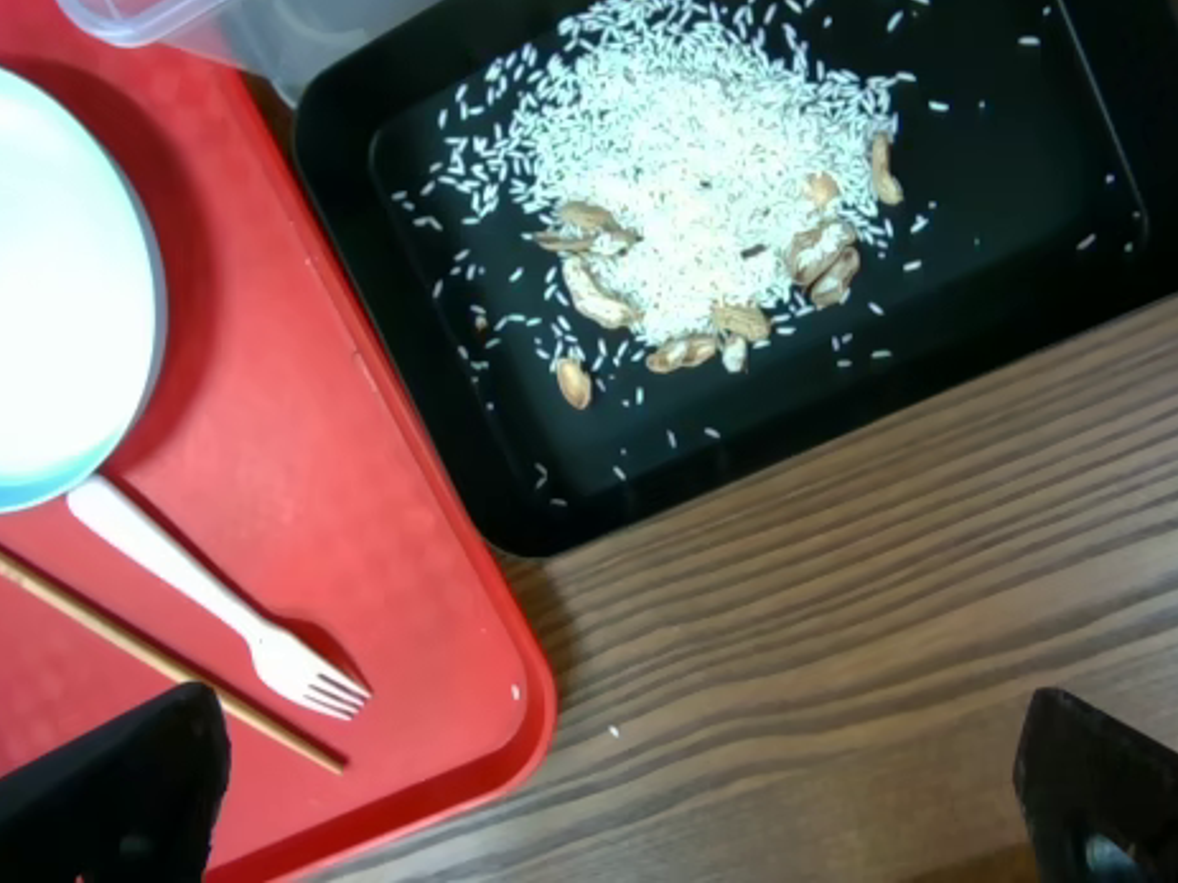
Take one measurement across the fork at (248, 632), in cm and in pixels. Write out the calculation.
Actual size ≈ 15.5 cm
Edges: (73, 491), (353, 716)
Size in pixels = √((353 - 73)² + (716 - 491)²) = 359 px
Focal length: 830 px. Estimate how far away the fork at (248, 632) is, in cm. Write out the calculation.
Depth = focal length · actual size / size in pixels = 830 · 15.5 / 359 = 35.8 cm
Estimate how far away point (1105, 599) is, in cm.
30.5
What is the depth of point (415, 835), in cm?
36.2
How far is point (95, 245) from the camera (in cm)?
34.0
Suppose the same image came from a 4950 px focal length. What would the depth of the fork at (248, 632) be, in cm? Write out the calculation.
Depth = focal length · actual size / size in pixels = 4950 · 15.5 / 359 = 213.7 cm
